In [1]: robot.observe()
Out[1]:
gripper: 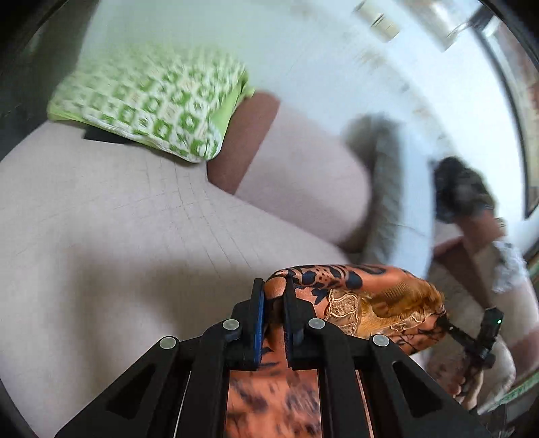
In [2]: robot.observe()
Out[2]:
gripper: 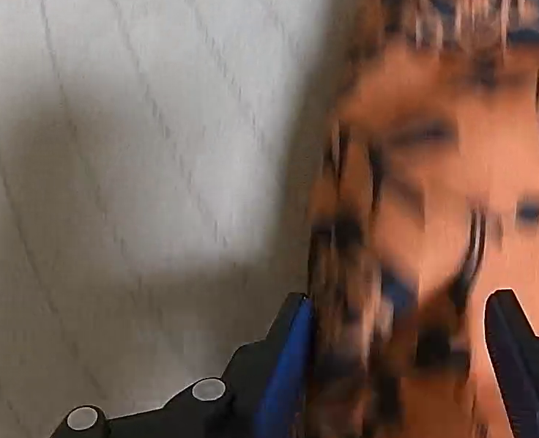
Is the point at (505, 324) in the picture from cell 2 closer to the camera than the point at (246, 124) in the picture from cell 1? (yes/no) yes
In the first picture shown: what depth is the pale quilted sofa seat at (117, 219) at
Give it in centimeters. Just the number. 26.4
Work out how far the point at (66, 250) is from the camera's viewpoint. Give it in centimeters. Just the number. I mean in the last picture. 15.2
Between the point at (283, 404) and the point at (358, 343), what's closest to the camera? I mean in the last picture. point at (283, 404)
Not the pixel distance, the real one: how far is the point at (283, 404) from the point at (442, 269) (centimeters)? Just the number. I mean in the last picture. 5.7
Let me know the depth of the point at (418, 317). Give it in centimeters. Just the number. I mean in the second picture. 11.4
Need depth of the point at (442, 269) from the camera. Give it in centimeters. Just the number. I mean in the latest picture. 11.5
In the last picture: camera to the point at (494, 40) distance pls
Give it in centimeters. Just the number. 14.2
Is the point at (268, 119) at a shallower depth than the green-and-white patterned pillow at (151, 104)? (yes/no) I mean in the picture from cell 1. no
